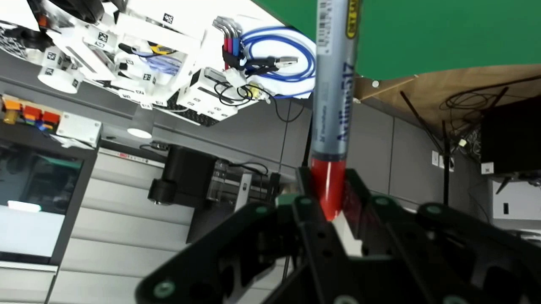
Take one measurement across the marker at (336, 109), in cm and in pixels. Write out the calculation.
Physical span: about 1.7 cm
Edge pixels: (314, 109), (351, 110)
Span in pixels = sqrt((351 - 314)^2 + (110 - 109)^2) = 37 px
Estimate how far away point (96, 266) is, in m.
1.712
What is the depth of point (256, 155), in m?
1.806
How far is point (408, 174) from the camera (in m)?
2.379
